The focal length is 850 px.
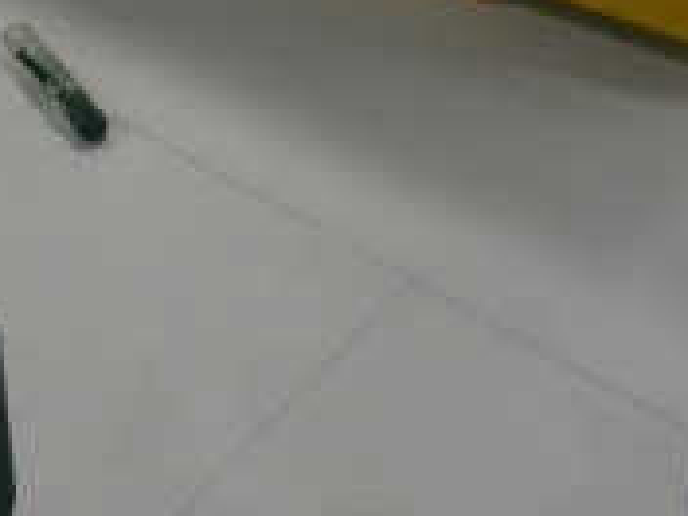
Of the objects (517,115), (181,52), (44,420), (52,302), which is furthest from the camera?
(181,52)

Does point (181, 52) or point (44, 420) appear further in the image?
point (181, 52)

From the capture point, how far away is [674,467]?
15.5cm

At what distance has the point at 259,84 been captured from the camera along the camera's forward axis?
0.757 feet

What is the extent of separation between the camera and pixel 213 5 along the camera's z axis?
25.7 cm

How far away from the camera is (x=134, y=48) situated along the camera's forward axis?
0.799 feet

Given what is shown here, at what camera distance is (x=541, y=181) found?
204mm

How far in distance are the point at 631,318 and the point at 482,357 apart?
1.26 inches

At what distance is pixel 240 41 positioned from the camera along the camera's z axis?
0.802 ft

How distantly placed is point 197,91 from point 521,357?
0.376 feet

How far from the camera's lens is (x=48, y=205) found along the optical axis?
20.3 centimetres

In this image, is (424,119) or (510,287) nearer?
(510,287)

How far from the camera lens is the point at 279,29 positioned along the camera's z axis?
24.8cm

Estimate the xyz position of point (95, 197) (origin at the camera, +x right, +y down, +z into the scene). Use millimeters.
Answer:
(-60, -15, 204)

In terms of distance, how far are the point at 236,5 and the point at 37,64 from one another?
0.205 feet

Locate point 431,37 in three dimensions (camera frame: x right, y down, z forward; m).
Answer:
(0.024, -0.060, 0.242)

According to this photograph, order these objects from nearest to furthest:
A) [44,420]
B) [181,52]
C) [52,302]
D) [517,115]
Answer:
[44,420] < [52,302] < [517,115] < [181,52]

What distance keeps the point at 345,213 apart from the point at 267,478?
0.227ft

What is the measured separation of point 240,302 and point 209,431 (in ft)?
0.105

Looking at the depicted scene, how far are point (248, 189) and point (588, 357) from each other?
0.283ft

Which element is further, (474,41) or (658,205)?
(474,41)

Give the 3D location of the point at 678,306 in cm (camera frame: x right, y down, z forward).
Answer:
(6.8, 1.0, 17.9)

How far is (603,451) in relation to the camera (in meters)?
0.158
